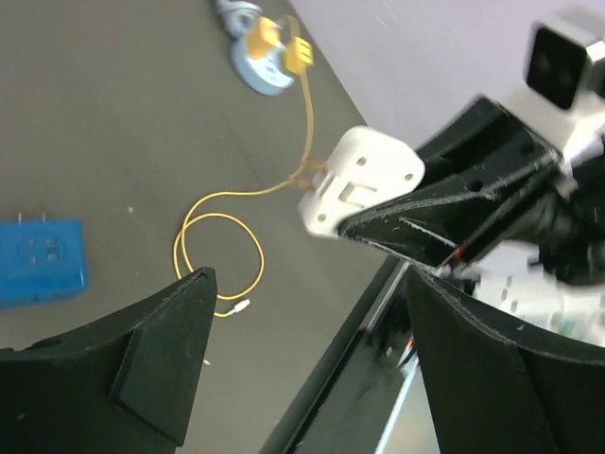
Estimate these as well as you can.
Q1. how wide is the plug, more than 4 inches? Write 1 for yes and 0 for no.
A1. 0

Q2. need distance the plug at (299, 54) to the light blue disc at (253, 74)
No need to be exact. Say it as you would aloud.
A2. Three inches

